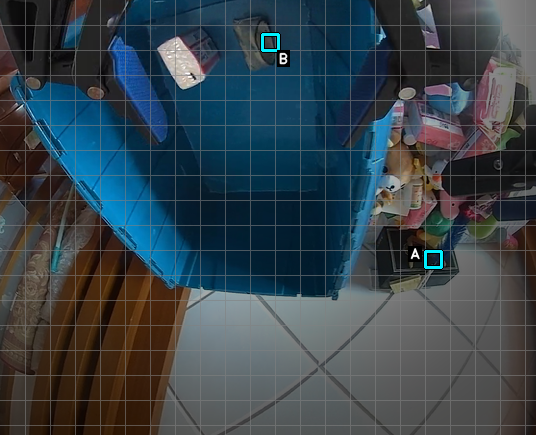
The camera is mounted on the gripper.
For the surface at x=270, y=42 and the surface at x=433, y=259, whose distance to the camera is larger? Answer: The surface at x=433, y=259, by depth.
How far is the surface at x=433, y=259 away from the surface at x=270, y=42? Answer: Best guess: 73.8 centimetres.
